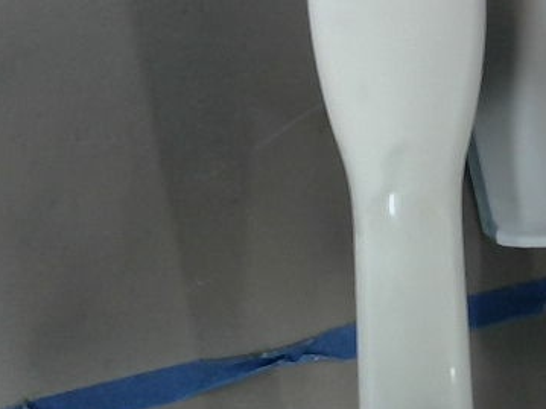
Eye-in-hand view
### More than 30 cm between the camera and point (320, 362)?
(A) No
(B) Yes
A

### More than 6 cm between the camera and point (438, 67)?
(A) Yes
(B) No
A

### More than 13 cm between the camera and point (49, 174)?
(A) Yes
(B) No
A

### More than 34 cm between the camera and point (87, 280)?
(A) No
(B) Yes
A

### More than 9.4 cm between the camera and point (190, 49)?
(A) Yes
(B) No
A

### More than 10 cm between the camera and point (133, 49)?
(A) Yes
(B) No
A

